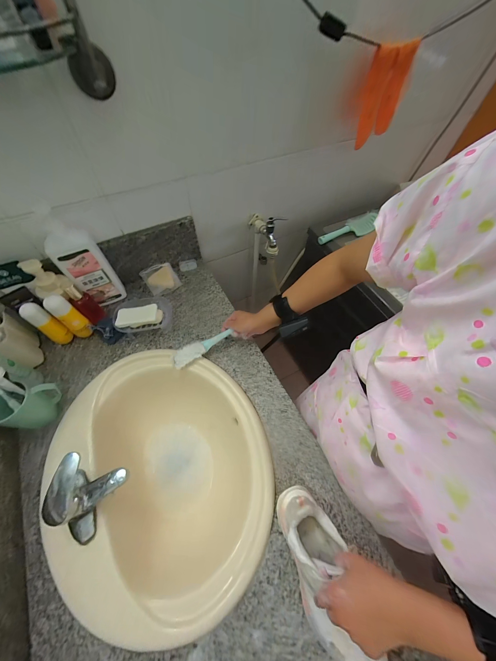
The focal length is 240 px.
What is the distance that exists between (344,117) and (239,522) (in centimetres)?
118.9

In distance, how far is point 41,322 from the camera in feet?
1.854

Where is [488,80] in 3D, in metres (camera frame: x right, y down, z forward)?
(0.830, -0.865, 0.824)

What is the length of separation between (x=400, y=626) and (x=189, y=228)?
858 millimetres

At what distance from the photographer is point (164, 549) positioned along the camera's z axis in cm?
48.7

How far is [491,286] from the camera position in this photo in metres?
0.173

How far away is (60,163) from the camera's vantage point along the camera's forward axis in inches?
19.32

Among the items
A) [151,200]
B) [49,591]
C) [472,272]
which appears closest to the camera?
[472,272]

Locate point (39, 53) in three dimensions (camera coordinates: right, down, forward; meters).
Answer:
(-0.285, -0.378, 0.326)

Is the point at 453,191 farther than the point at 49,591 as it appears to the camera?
No

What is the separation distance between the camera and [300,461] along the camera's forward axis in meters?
0.521

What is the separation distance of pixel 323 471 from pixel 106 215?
79.3 centimetres

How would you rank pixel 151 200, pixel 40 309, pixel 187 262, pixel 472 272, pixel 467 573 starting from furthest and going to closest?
pixel 187 262 > pixel 151 200 > pixel 40 309 > pixel 467 573 > pixel 472 272

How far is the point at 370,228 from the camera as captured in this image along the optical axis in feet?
2.764

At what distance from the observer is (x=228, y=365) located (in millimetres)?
631

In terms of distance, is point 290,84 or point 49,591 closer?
point 49,591

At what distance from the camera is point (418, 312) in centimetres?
23.1

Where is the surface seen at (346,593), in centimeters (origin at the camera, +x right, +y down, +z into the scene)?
(13.0, 34.8, 31.6)

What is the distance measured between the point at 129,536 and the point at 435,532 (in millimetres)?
529

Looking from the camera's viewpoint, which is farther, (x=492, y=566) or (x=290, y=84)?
(x=290, y=84)

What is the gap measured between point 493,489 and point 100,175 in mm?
790

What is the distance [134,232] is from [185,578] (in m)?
0.793

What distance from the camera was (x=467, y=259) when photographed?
0.175m
